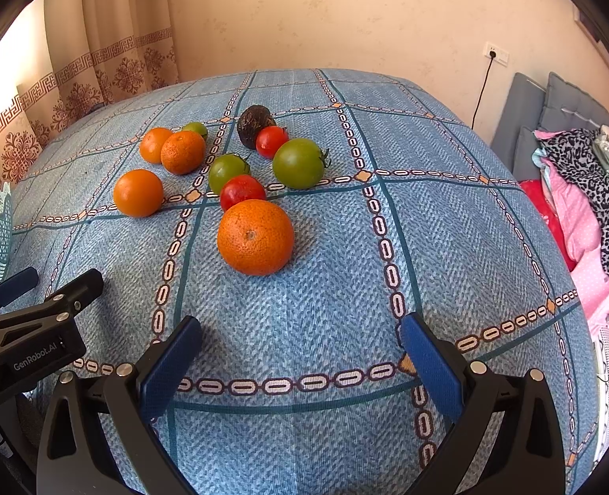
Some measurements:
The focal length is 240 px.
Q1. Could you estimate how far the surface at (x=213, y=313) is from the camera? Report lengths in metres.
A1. Approx. 0.115m.

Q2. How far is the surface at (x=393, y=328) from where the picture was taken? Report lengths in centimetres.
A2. Approx. 10.7cm.

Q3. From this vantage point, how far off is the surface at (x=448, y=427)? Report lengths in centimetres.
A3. Approx. 7.3cm.

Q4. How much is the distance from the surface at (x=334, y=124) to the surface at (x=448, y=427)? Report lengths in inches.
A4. Approx. 10.0in.

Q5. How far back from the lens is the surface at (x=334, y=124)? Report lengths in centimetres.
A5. Approx. 22.1cm.

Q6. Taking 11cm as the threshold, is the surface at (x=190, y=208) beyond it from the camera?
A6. Yes.

